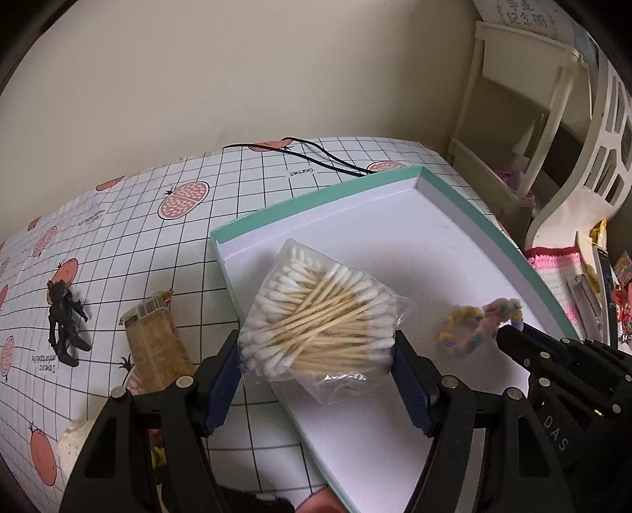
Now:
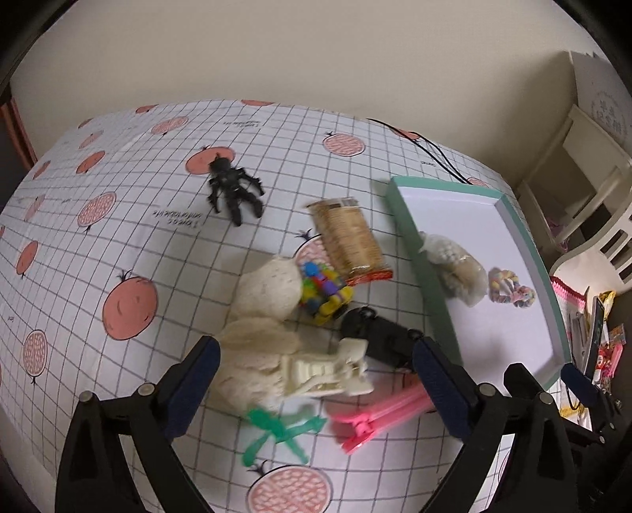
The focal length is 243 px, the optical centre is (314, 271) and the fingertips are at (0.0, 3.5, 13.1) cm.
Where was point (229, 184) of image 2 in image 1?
[58, 320]
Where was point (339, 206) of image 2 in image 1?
[136, 318]
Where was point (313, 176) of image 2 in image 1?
[138, 268]
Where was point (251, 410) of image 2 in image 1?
out of view
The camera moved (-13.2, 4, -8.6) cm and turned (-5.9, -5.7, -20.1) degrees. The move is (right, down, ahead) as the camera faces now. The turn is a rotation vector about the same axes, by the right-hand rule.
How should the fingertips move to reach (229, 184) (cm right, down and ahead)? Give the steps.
Same point in image 1: (58, 320)
Lens distortion: too large to triangulate
Depth by eye ≈ 23.1 cm
Right of the camera ≈ -8.9 cm
Down from the camera ≈ -9.1 cm
From the fingertips = (right, down, depth) − fingertips = (-8.9, -9.1, 23.1) − (0.0, 3.5, 13.1) = (-8.9, -12.6, 10.0) cm
Is that point where the fingertips would close? no
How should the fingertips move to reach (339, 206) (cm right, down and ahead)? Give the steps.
Same point in image 1: (136, 318)
Lens distortion: too large to triangulate
Depth by eye ≈ 22.7 cm
Right of the camera ≈ 2.3 cm
Down from the camera ≈ -6.3 cm
From the fingertips = (right, down, depth) − fingertips = (2.3, -6.3, 22.7) − (0.0, 3.5, 13.1) = (2.3, -9.8, 9.6) cm
Is that point where the fingertips would close? no
